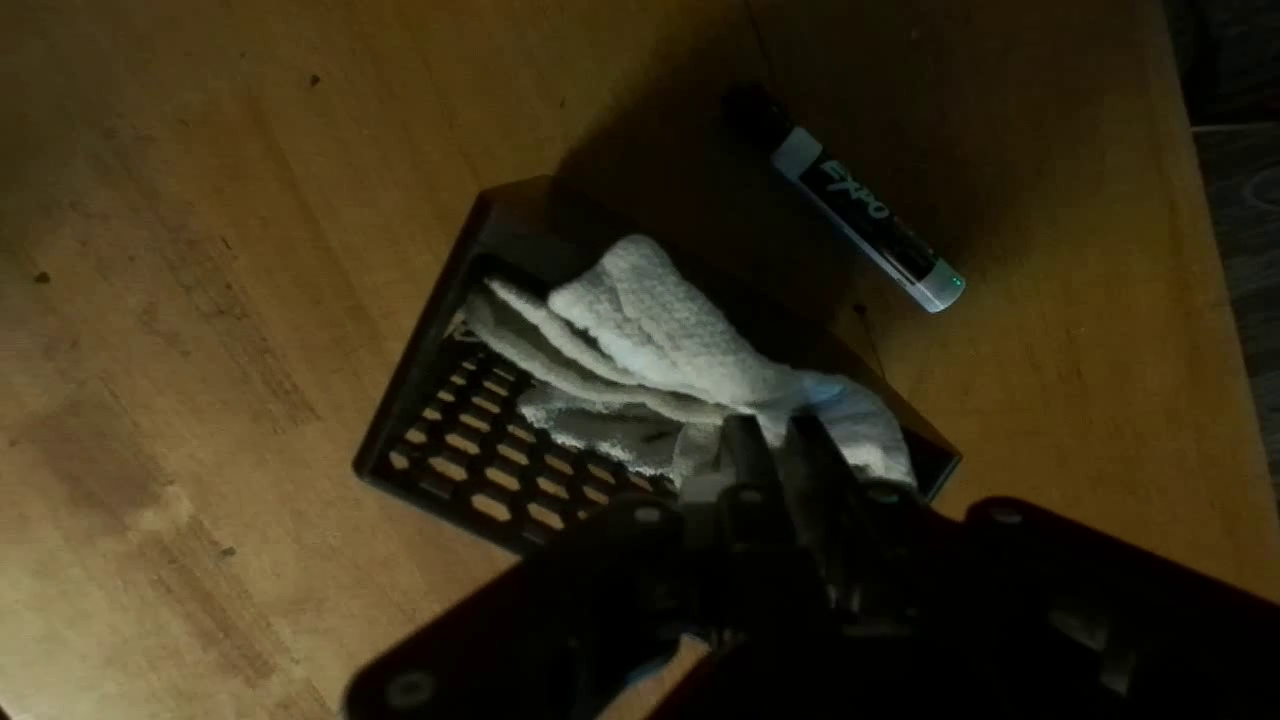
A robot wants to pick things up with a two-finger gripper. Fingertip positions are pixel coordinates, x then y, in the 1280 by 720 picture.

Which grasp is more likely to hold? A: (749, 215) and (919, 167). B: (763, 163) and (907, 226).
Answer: A

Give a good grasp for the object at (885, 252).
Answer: [[764, 235], [910, 153]]

